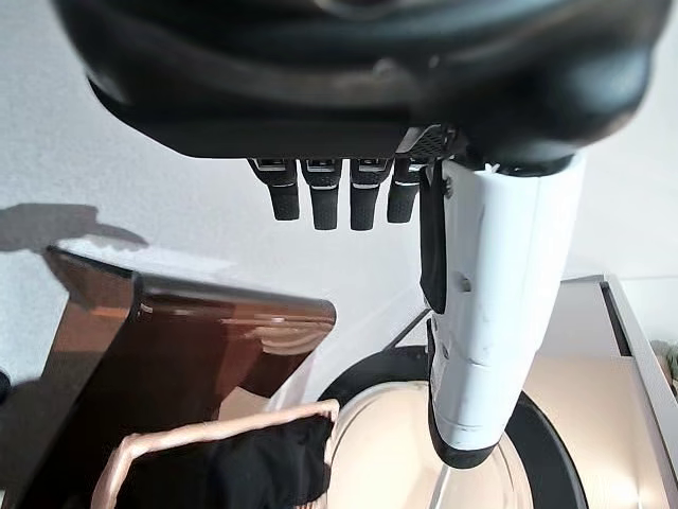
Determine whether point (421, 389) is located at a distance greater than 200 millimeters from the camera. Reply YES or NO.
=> YES.
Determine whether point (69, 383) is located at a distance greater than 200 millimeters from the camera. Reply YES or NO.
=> YES.
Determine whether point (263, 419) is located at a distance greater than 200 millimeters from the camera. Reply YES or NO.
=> YES.
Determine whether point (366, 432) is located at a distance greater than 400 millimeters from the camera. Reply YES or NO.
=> YES.
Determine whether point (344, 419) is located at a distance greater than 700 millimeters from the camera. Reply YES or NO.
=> NO.
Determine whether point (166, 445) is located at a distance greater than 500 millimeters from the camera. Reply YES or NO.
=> NO.
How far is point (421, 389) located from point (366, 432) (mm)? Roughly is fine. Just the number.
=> 115
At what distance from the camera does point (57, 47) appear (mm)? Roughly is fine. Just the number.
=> 546
